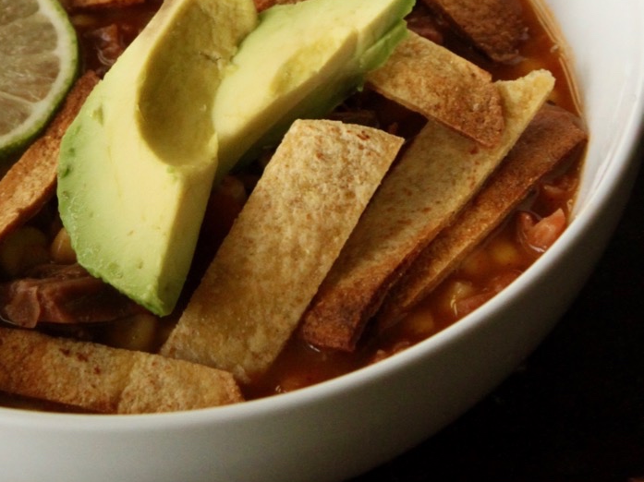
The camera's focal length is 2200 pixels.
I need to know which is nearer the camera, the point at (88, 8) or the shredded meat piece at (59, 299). The shredded meat piece at (59, 299).
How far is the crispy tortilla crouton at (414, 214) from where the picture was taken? 0.325 metres.
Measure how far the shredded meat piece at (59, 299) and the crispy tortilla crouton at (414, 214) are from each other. 0.054 metres.
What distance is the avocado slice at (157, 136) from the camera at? 0.317 metres.
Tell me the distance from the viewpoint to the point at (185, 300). 0.322 metres.
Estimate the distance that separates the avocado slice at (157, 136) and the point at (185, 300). 0.025 metres.
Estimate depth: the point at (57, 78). 0.355 metres.
